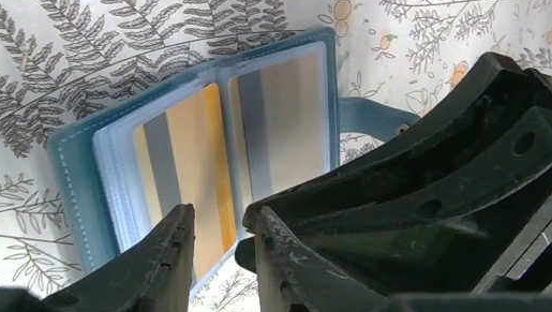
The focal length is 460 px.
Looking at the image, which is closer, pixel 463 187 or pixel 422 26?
pixel 463 187

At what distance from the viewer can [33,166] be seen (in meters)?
0.165

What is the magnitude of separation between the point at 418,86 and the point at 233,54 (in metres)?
0.151

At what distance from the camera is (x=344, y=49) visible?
0.255m

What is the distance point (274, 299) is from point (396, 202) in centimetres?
8.2

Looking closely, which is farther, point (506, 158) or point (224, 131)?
point (224, 131)

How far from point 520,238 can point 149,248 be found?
10.7 cm

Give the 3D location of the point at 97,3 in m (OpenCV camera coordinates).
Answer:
(-0.066, -0.056, 0.163)

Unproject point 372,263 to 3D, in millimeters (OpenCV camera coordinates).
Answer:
(35, 39, 172)

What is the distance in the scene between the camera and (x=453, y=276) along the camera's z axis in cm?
16.5

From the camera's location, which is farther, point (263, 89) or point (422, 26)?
point (422, 26)

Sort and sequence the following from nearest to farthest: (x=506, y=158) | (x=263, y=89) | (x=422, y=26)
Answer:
(x=506, y=158) → (x=263, y=89) → (x=422, y=26)

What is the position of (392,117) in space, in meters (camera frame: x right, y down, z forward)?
(0.060, -0.020, 0.247)

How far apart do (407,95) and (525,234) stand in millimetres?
176

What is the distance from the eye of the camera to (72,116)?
17.0 cm

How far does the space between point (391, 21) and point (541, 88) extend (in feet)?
0.416

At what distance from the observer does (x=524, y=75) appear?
16.8cm

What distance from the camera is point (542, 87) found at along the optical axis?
160mm

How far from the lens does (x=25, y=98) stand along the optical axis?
15.7 centimetres

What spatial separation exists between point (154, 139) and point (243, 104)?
51mm

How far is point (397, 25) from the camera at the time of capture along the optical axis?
0.911 ft

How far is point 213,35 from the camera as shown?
0.200 meters

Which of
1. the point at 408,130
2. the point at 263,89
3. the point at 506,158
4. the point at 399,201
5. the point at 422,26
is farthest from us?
the point at 422,26
